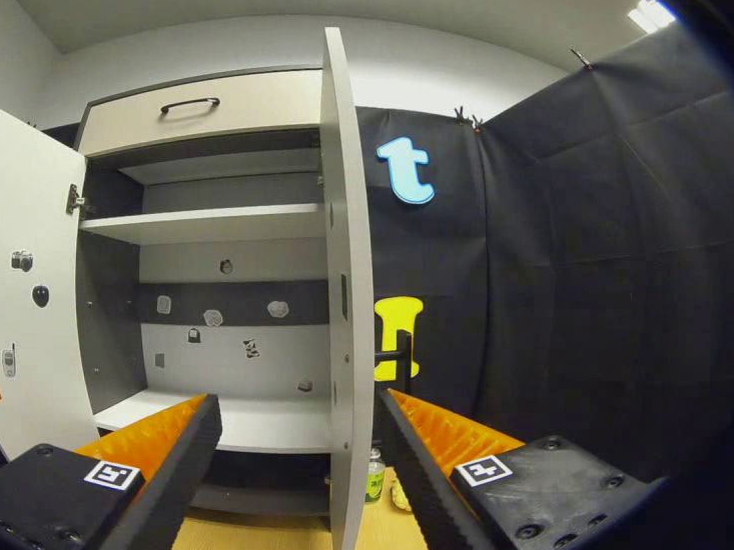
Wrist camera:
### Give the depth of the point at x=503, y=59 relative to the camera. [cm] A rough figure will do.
154

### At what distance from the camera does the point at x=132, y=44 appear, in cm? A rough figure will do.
95

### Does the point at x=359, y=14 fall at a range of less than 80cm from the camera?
nope

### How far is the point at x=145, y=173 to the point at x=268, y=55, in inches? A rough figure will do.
48

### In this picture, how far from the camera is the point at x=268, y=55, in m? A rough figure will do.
1.20

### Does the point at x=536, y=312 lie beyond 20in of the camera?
yep

